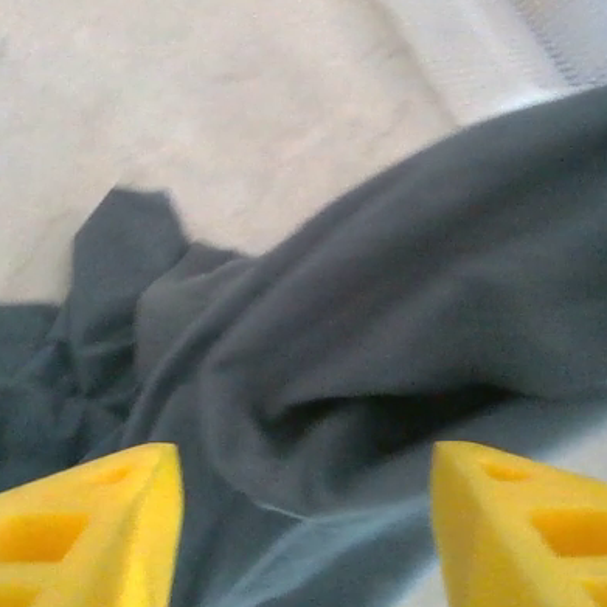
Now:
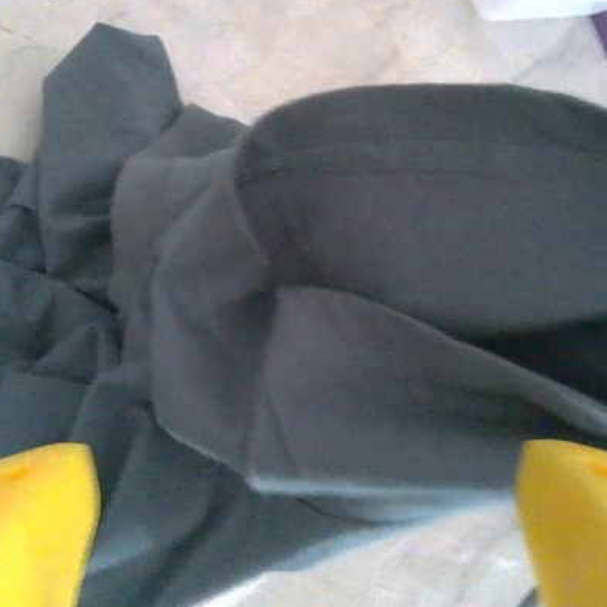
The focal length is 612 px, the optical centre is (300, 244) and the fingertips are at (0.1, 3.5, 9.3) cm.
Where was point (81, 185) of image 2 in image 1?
[105, 318]
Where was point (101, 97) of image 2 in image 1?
[118, 245]
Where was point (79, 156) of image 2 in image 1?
[103, 295]
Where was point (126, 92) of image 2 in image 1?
[139, 239]
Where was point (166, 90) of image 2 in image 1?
[172, 234]
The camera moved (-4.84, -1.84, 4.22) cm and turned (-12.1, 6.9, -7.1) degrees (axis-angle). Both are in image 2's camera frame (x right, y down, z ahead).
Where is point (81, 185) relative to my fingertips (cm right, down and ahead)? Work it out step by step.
Match in image 1: (105, 318)
Lens distortion: small
Without the rotation = (105, 318) rotated by (12.1, -6.9, 7.1) degrees = (20, 158)
Shift in x = 20 - 81 = -61 px
Pixels from centre = 20 - 300 = -280 px
Depth = (focal length * move right - pixels from centre * move ahead) / shift = (612 * (-4.84) - (-280) * 4.22) / (-61) = (-2962.08 - (-1181.6)) / (-61) = -1780.48 / (-61) = 29.2 cm
Right of the camera = (x - centre x) * depth / focal length = (81 - 300) * 29.2 / 612 = -10.4 cm
Down from the camera = (y - centre y) * depth / focal length = (185 - 244) * 29.2 / 612 = -2.8 cm
Offset = (right, down, depth) - fingertips = (-10.4, -2.8, 29.2) - (0.1, 3.5, 9.3) = (-10.5, -6.3, 19.9) cm
Between the fingers? no
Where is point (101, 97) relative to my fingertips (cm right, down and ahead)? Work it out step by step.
Match in image 1: (118, 245)
Lens distortion: small
Without the rotation = (118, 245) rotated by (12.1, -6.9, 7.1) degrees = (38, 82)
Shift in x = 38 - 101 = -63 px
Pixels from centre = 38 - 300 = -262 px
Depth = (focal length * move right - pixels from centre * move ahead) / shift = (612 * (-4.84) - (-262) * 4.22) / (-63) = (-2962.08 - (-1105.64)) / (-63) = -1856.44 / (-63) = 29.5 cm
Right of the camera = (x - centre x) * depth / focal length = (101 - 300) * 29.5 / 612 = -9.6 cm
Down from the camera = (y - centre y) * depth / focal length = (97 - 244) * 29.5 / 612 = -7.1 cm
Offset = (right, down, depth) - fingertips = (-9.6, -7.1, 29.5) - (0.1, 3.5, 9.3) = (-9.7, -10.6, 20.2) cm
Between the fingers? no
